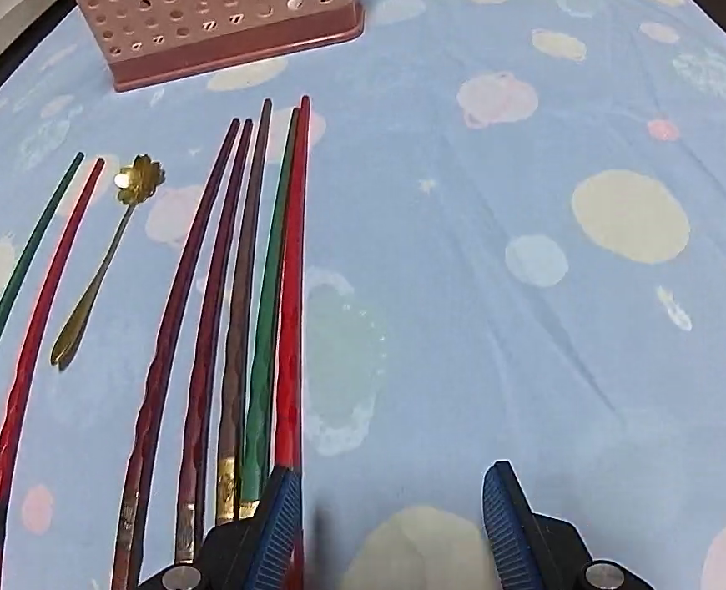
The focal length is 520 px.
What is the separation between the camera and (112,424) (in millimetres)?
174

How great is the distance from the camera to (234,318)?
190 mm

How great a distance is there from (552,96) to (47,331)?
10.82 inches

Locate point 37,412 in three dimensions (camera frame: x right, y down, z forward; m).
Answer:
(-0.139, 0.045, 0.183)

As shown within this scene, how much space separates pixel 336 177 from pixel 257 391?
0.348 feet

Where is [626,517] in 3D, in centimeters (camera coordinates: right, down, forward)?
(7.7, 6.4, 12.7)

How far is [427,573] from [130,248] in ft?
0.63

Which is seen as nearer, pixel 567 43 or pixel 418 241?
pixel 418 241

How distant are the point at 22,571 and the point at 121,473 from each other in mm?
61

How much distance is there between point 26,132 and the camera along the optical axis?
0.33 meters

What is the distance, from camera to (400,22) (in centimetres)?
31.6

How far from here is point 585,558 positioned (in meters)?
0.08

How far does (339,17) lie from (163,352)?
24.0 cm

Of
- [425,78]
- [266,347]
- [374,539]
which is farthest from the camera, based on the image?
[425,78]

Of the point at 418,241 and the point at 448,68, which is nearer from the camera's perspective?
the point at 418,241

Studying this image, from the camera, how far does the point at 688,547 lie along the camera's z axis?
117 mm

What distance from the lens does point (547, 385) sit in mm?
156

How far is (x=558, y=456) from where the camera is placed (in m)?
0.14

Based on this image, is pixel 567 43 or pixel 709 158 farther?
pixel 567 43

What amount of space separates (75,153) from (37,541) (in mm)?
243

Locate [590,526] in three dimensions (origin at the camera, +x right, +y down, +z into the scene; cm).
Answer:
(6.6, 6.6, 12.8)

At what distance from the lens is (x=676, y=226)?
7.33 inches

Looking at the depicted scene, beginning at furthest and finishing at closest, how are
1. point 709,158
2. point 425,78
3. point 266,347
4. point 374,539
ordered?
point 425,78 → point 709,158 → point 266,347 → point 374,539
